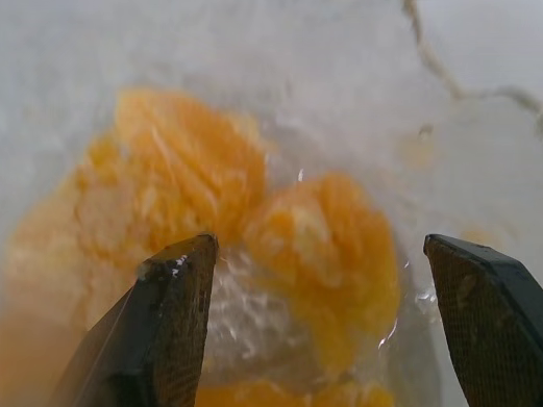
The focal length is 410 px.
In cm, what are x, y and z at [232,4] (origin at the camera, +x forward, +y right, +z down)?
(18.8, -1.7, -9.0)

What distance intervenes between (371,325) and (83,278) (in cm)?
7.7

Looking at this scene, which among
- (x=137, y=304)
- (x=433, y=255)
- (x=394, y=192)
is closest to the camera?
(x=137, y=304)

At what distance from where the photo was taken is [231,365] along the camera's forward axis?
10.5cm

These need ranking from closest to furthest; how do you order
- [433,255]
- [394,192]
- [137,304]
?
[137,304]
[433,255]
[394,192]

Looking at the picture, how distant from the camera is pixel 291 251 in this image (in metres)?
0.104

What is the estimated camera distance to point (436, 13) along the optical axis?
0.186 metres

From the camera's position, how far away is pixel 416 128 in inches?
6.25

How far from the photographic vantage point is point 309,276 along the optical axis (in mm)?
104

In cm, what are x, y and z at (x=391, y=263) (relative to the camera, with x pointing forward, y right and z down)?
(10.8, 3.2, 1.6)

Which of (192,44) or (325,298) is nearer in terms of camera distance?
(325,298)

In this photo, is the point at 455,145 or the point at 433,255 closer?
the point at 433,255

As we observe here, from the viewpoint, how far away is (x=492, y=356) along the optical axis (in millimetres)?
70

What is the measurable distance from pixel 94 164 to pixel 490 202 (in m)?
0.131

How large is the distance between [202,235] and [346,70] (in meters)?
0.102

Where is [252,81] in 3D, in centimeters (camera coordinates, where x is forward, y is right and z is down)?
(16.9, -0.8, -5.0)

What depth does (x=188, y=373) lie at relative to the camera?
77mm

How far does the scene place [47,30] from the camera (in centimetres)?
17.9

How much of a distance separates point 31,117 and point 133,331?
0.130 meters

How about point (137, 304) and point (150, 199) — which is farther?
point (150, 199)

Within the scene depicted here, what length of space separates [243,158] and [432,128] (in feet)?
0.268

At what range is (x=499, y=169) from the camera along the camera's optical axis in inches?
5.89

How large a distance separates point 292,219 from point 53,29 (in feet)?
0.485
